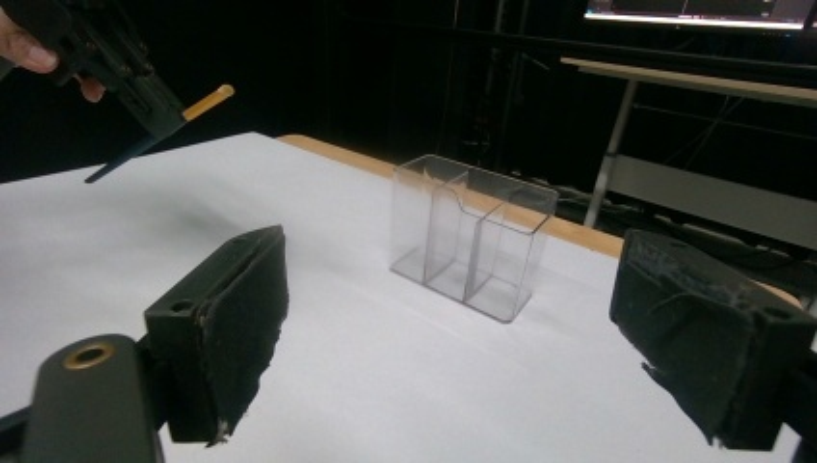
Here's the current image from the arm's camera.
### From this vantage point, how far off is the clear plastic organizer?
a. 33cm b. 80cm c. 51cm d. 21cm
a

